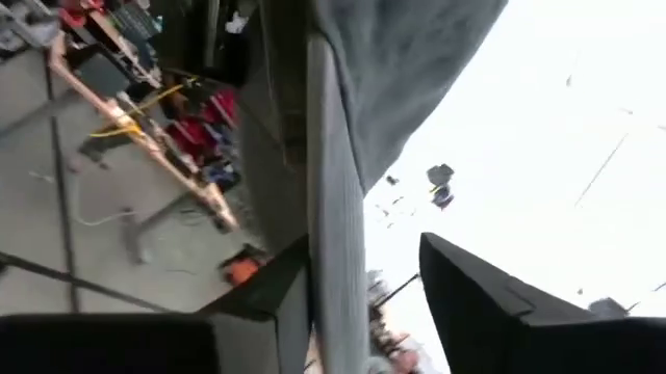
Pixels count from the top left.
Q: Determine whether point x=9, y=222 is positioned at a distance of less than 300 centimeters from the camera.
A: yes
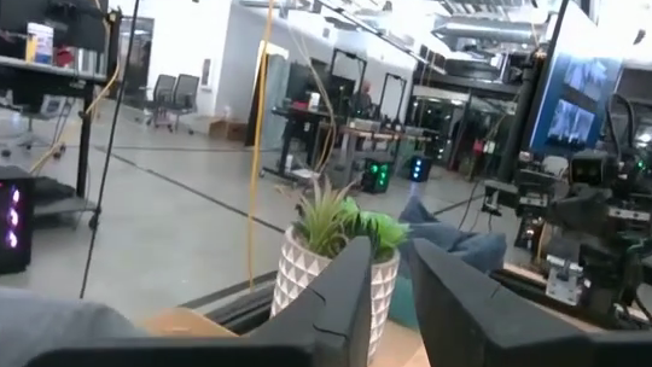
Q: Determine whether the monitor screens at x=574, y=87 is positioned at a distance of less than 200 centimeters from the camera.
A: yes
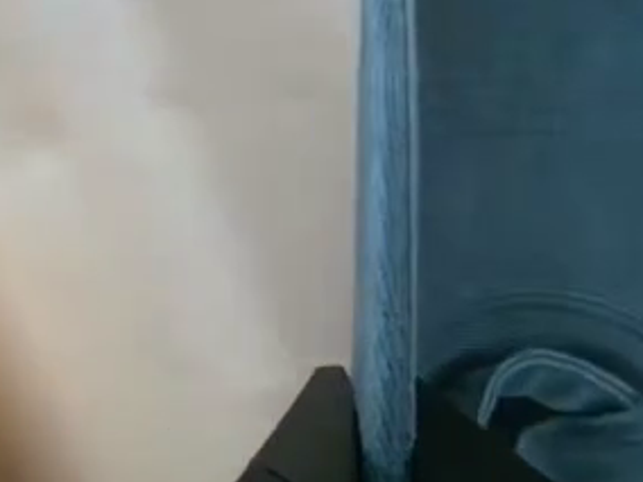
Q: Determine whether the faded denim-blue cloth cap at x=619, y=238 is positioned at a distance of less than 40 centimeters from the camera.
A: yes
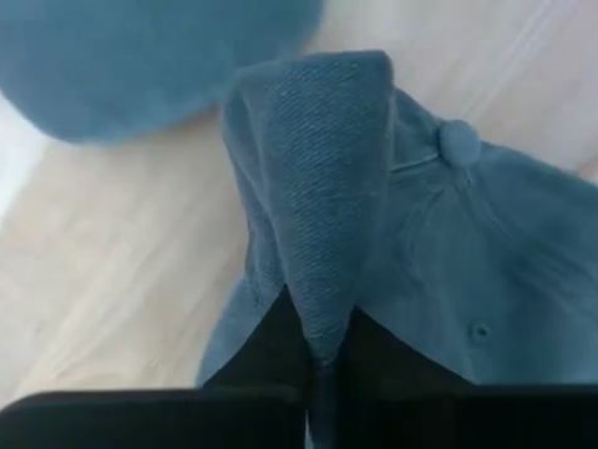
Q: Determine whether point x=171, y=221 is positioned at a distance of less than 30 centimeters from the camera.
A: yes
